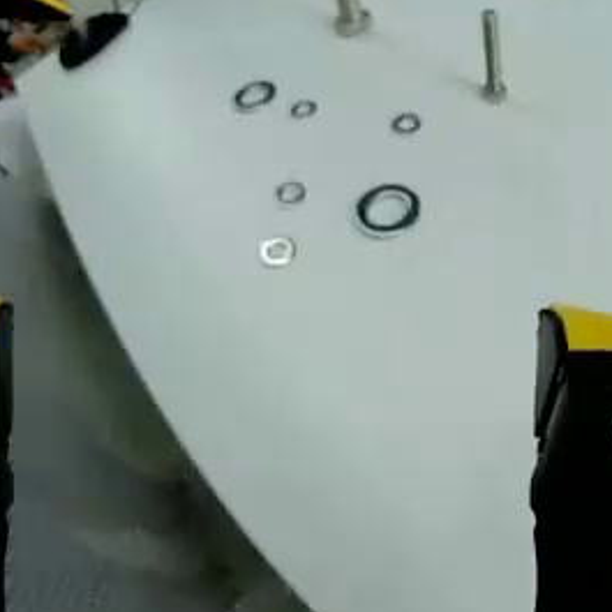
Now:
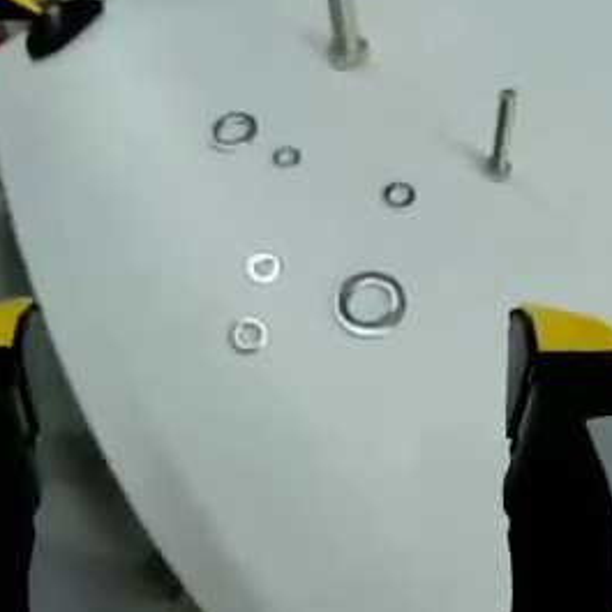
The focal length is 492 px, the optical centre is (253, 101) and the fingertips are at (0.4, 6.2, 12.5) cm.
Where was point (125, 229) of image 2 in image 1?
[160, 186]
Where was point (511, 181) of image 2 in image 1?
[506, 101]
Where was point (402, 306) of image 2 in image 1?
[417, 209]
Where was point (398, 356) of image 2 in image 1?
[416, 258]
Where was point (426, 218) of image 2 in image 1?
[432, 140]
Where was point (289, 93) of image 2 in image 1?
[302, 61]
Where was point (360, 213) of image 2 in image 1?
[372, 140]
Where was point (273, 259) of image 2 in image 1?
[296, 186]
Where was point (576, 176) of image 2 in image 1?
[567, 93]
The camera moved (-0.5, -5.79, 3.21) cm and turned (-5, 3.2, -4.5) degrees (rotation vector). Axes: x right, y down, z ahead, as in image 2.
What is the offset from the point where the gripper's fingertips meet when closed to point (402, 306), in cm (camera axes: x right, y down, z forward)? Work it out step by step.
Same point in image 1: (417, 209)
Lens distortion: too large to triangulate
Depth ≈ 21.5 cm
Right of the camera ≈ 7.2 cm
Down from the camera ≈ 9.9 cm
Offset = (right, down, depth) − fingertips = (7.2, 9.9, 21.5) − (0.4, 6.2, 12.5) = (6.8, 3.7, 9.0) cm
Between the fingers? no
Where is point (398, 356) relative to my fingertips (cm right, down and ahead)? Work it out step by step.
Same point in image 1: (416, 258)
Lens distortion: too large to triangulate
Depth ≈ 19.5 cm
Right of the camera ≈ 6.6 cm
Down from the camera ≈ 11.6 cm
Offset = (right, down, depth) − fingertips = (6.6, 11.6, 19.5) − (0.4, 6.2, 12.5) = (6.2, 5.4, 7.0) cm
Between the fingers? no
